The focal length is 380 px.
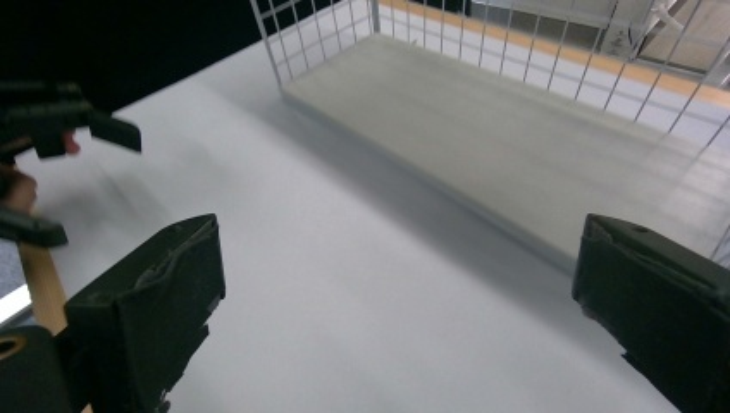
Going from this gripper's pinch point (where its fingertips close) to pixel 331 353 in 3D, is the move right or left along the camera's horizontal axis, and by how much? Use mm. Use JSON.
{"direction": "left", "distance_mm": 30}

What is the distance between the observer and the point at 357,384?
22.2 cm

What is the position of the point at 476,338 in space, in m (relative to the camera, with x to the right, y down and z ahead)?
(0.068, 0.081, 0.228)

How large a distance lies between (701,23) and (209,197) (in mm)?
1892

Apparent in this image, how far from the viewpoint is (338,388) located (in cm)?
22.2

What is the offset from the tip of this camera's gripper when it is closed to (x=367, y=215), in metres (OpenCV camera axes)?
(-0.006, 0.001, 0.188)

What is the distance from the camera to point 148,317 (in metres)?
0.062

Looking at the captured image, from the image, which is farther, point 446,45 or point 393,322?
point 446,45

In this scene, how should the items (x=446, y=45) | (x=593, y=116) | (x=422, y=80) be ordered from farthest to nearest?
(x=446, y=45), (x=422, y=80), (x=593, y=116)

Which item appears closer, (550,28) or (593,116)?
(593,116)

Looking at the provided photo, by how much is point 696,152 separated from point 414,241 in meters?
0.217

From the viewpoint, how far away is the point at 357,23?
468 mm

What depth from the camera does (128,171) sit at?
0.377 meters

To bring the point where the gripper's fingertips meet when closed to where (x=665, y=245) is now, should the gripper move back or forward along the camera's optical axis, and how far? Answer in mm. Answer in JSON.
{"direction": "back", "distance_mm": 41}

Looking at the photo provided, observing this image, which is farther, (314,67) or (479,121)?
(314,67)

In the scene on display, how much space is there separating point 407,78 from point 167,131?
0.883 feet

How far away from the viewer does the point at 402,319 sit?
0.243m

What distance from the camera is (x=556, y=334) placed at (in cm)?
22.2

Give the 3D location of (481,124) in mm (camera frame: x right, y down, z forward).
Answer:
(102, -71, 326)

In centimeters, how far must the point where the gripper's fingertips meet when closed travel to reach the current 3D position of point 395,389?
14.5

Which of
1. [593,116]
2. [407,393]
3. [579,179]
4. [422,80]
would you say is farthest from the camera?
[422,80]

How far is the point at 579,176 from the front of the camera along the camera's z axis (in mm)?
274

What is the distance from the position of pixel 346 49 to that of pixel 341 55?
17 millimetres

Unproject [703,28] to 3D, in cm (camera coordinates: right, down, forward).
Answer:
(126.0, -66.1, 138.7)

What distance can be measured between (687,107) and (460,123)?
0.193 m

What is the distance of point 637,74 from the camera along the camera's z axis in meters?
0.358

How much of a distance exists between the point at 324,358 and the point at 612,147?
0.866 ft
